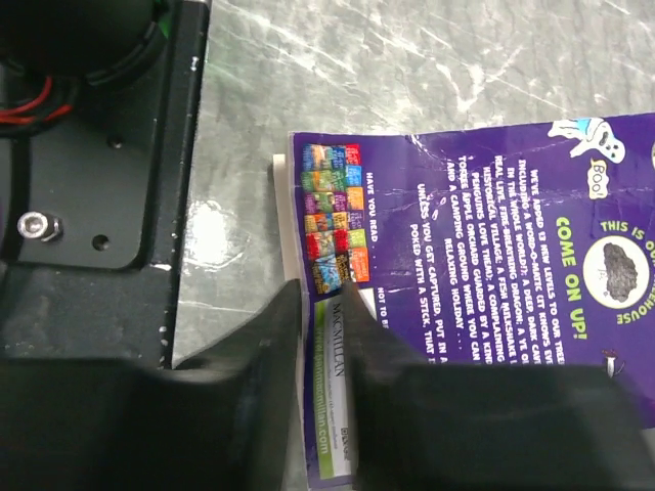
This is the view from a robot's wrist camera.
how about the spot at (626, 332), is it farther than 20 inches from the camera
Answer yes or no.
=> No
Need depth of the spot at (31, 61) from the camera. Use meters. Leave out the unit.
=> 0.139
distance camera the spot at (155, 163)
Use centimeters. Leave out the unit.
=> 15.9
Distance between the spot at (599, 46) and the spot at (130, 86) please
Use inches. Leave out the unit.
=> 8.5
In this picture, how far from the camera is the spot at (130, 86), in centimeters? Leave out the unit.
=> 15.8
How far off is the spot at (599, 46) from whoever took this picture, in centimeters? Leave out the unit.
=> 19.5
